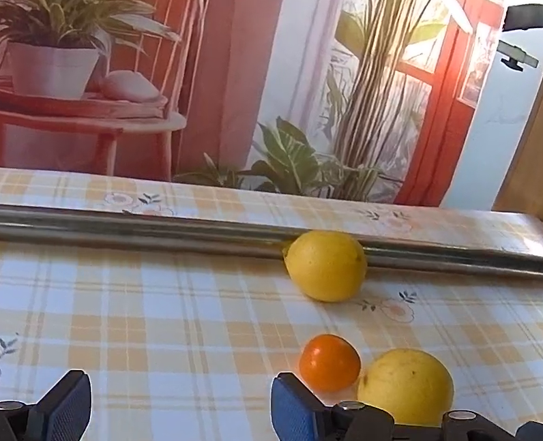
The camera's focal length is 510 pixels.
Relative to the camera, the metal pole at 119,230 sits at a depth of 15.0 inches.
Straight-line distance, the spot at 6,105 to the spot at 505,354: 29.5 inches.
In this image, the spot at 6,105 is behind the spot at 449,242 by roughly 6.0 inches.
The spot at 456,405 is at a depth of 13.2 inches.
